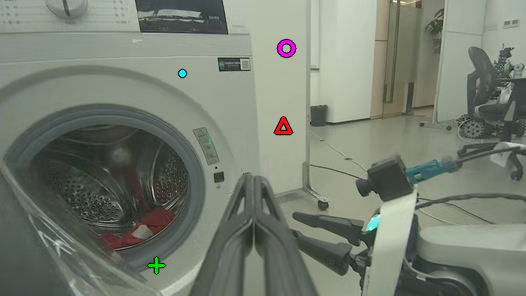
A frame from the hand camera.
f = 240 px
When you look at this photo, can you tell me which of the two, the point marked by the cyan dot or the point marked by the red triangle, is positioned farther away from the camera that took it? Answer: point marked by the red triangle
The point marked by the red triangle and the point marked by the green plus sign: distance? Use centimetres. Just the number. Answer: 86.5
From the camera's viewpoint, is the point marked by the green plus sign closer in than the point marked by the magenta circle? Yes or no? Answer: Yes.
